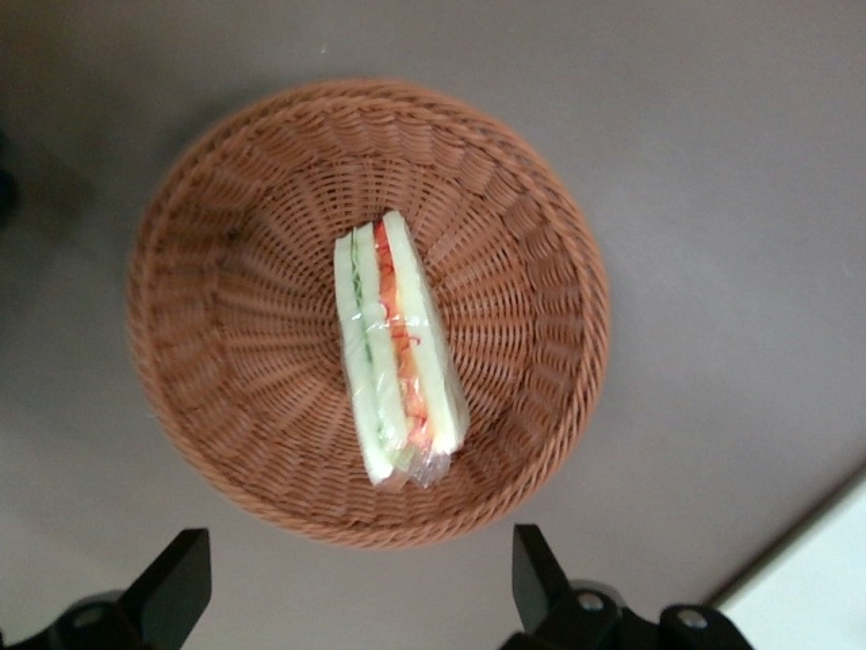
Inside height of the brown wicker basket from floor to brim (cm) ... 5.1
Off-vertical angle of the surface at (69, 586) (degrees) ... 90
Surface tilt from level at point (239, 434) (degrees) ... 53
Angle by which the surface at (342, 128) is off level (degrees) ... 61
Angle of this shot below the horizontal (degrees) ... 76
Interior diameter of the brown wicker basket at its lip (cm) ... 26.7
